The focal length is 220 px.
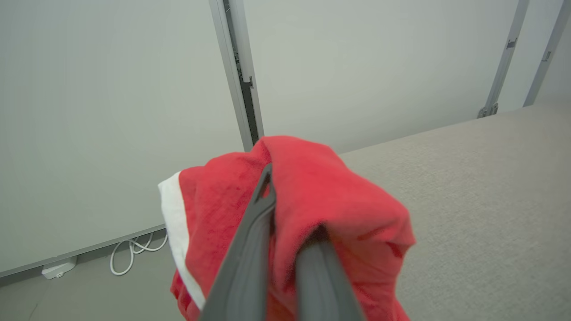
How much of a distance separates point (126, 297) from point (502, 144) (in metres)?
1.04

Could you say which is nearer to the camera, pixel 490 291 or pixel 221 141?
pixel 490 291

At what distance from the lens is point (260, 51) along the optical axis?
1.942 feet

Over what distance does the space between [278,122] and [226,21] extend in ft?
1.02

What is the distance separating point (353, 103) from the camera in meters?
0.77

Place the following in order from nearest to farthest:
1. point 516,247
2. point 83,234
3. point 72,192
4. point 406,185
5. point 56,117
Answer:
point 516,247 < point 406,185 < point 56,117 < point 72,192 < point 83,234

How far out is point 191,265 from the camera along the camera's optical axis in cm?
10.1

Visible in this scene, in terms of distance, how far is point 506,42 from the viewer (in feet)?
2.83

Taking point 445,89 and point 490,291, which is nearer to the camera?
point 490,291

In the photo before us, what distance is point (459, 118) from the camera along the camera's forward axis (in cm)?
100.2

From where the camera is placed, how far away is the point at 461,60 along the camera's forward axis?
834 mm

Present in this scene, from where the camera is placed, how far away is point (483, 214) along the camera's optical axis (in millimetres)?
291

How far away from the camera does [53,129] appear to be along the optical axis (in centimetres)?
51.8

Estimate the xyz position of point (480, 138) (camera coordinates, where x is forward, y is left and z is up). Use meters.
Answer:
(0.470, -0.437, 0.044)

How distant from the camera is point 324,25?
60.9 centimetres

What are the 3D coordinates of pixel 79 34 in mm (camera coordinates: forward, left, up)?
(452, 449, 272)

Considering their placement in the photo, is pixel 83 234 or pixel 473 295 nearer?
pixel 473 295

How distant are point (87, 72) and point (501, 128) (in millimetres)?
994

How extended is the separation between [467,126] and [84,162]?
1.02 metres

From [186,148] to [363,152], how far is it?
0.50 m

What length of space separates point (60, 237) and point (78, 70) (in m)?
0.54

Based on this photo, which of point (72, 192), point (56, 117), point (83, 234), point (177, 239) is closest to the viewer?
point (177, 239)

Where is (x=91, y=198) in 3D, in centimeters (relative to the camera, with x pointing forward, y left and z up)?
(63.0, 57.4, -12.0)
